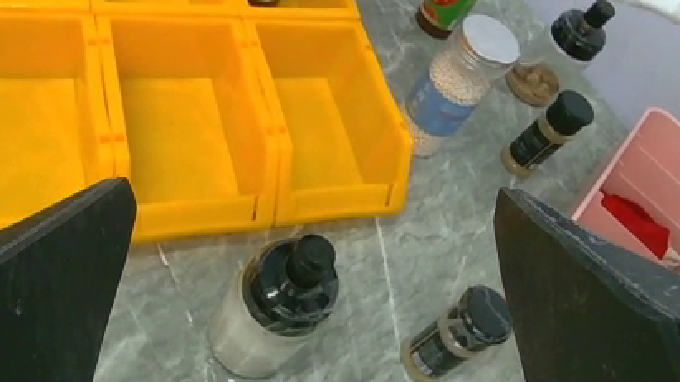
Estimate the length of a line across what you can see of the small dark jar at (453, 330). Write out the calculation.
Physical size ≈ 3.6 cm
Edges: (444, 314), (469, 359)
Apparent size = sqrt((469 - 444)^2 + (359 - 314)^2) = 51 px
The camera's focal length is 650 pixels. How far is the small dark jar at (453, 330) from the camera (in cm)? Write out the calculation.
Distance from the camera = focal length * physical size / apparent size = 650 * 3.6 / 51 = 45.9 cm
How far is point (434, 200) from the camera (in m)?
0.62
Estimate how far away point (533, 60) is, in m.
0.79
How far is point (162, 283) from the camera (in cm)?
47.9
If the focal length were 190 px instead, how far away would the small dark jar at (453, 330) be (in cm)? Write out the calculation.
Distance from the camera = focal length * physical size / apparent size = 190 * 3.6 / 51 = 13.4 cm
